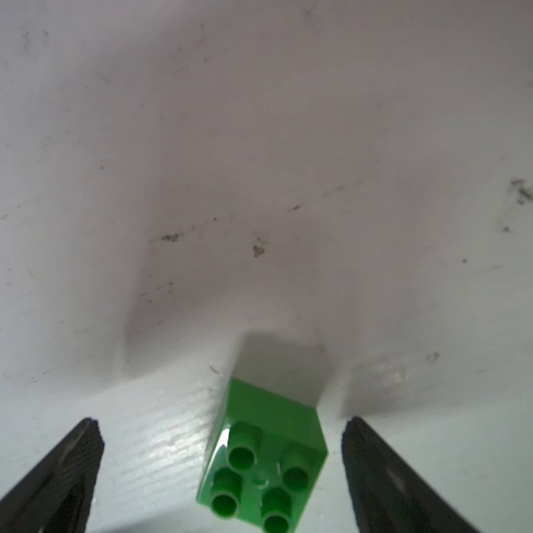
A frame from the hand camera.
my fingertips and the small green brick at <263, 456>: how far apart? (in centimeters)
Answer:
1.3
